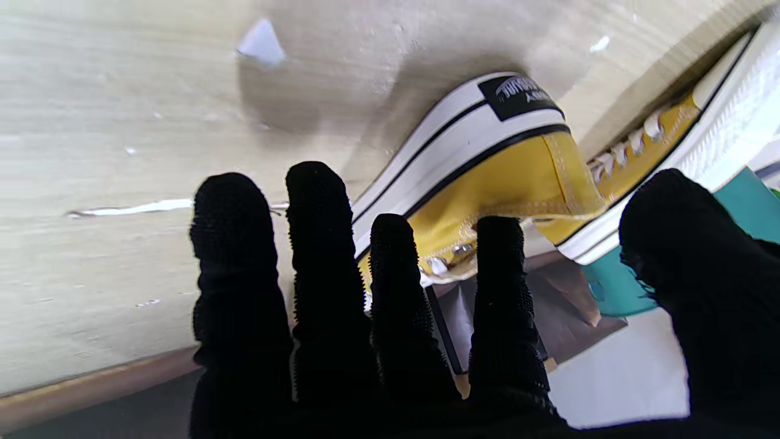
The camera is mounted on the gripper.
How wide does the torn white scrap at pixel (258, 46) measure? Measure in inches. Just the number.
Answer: 0.4
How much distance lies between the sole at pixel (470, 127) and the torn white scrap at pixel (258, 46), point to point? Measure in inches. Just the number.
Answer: 3.3
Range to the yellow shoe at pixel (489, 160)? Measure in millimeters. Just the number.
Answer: 134
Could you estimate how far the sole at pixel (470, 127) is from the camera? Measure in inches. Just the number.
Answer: 5.4
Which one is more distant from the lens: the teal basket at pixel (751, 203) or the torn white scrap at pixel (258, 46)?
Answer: teal basket
